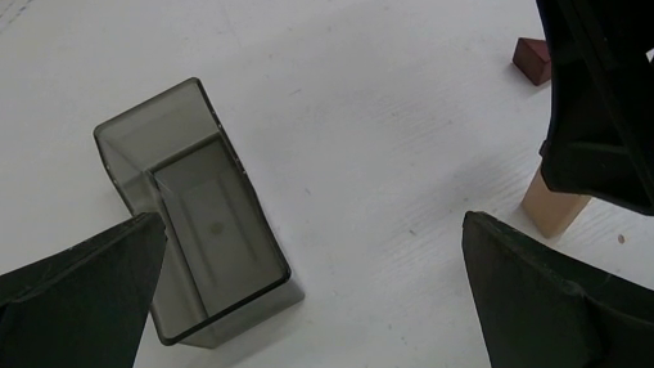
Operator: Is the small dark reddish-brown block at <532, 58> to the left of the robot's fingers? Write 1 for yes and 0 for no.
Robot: 0
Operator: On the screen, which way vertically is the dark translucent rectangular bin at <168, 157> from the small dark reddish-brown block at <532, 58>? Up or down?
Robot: Down
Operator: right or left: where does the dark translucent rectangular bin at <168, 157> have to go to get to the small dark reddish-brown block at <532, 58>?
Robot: Right
